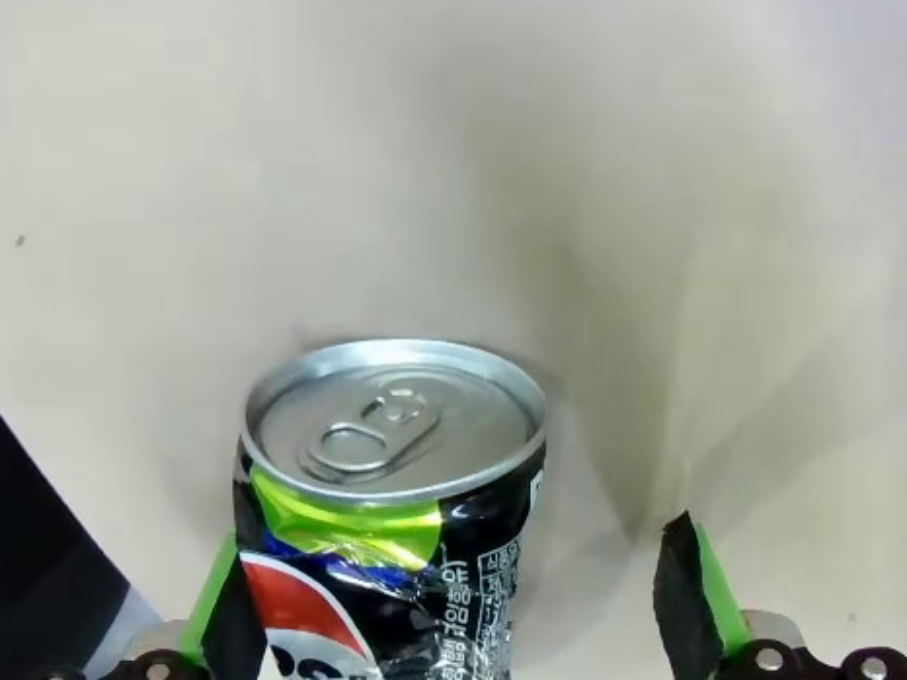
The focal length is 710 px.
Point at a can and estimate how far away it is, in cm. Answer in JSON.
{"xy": [391, 454], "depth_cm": 11.4}
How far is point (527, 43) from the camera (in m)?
0.108
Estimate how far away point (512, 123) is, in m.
0.115
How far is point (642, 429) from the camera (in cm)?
13.6
